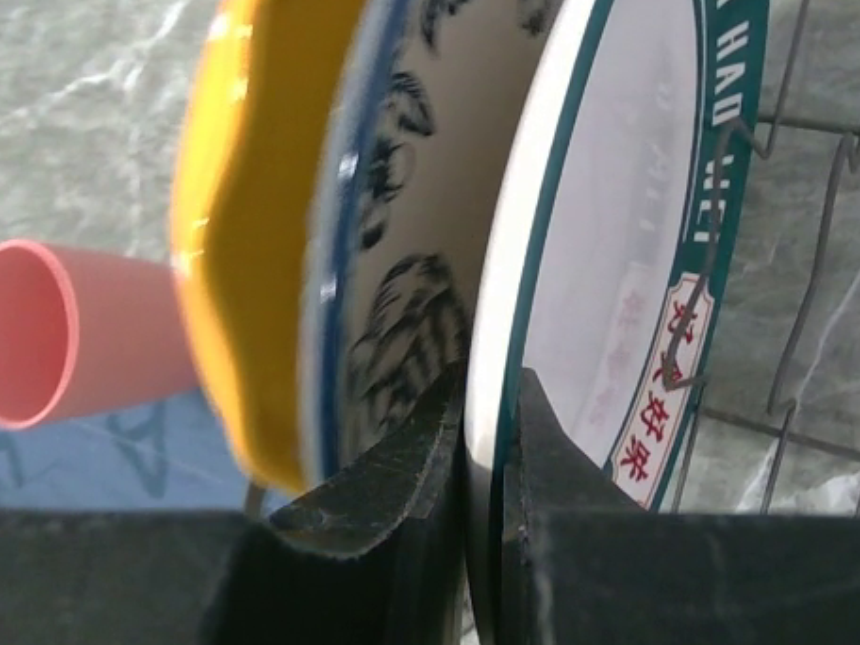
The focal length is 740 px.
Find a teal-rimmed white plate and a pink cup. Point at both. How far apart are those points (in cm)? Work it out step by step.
Teal-rimmed white plate: pixel (621, 202), depth ≈ 17.9 cm
Pink cup: pixel (100, 361), depth ≈ 30.2 cm
Difference across the image ≈ 20.2 cm
Depth difference = 30.2 − 17.9 = 12.3 cm
Distance = √(difference across the image² + depth difference²) = √(20.2² + 12.3²) = 23.7 cm
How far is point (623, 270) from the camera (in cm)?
18.9
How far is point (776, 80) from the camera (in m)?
0.286
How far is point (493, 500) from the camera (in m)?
0.081
